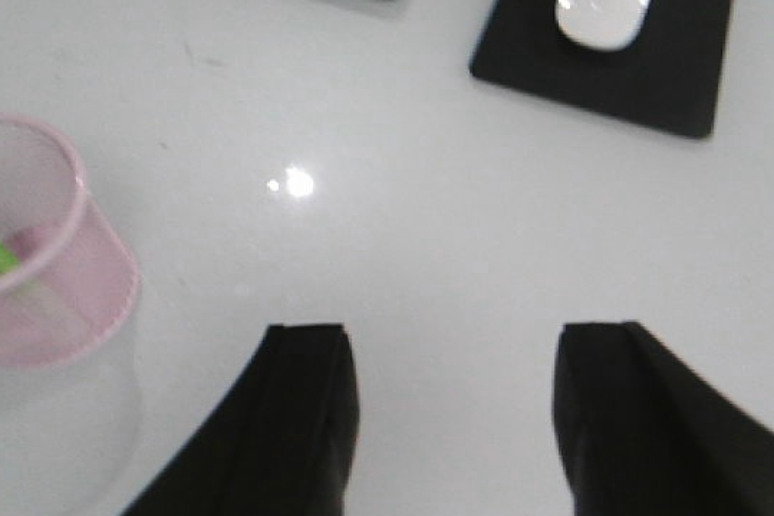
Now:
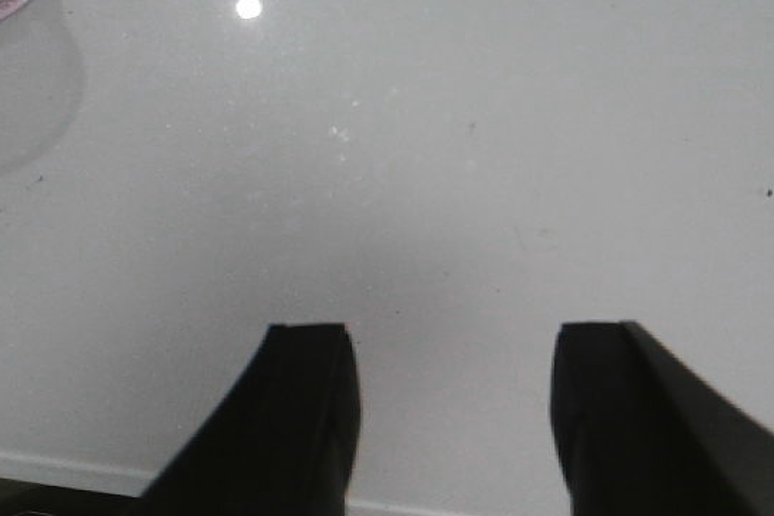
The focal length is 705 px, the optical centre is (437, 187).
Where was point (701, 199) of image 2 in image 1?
out of view
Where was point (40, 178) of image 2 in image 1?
out of view
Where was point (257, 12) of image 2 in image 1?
hidden
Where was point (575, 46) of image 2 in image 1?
hidden
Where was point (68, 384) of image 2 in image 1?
out of view
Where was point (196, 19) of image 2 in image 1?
hidden
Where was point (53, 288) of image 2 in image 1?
out of view
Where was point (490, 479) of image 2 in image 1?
out of view
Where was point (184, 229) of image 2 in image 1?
out of view
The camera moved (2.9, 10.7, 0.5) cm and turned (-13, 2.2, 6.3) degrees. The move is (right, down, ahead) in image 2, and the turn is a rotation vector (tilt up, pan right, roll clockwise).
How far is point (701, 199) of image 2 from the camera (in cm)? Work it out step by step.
Same point in image 1: out of view, so can't triangulate
Estimated depth ≈ 35.0 cm
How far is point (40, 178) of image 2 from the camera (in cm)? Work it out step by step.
Same point in image 1: out of view, so can't triangulate
Estimated depth ≈ 32.5 cm
